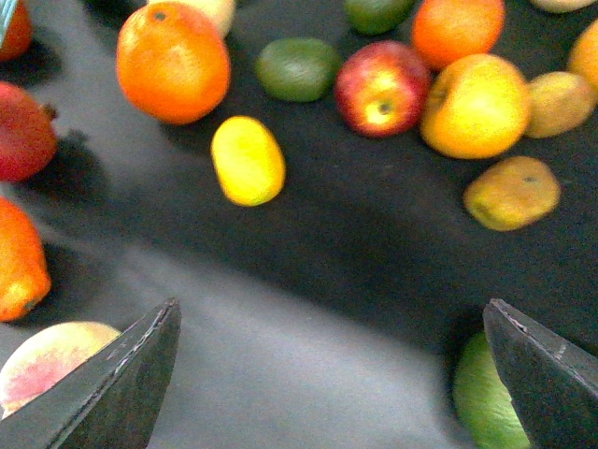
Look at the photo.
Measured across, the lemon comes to 5.8 cm.
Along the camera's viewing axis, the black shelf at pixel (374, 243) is 32.5 cm out.
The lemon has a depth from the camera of 30.1 cm.
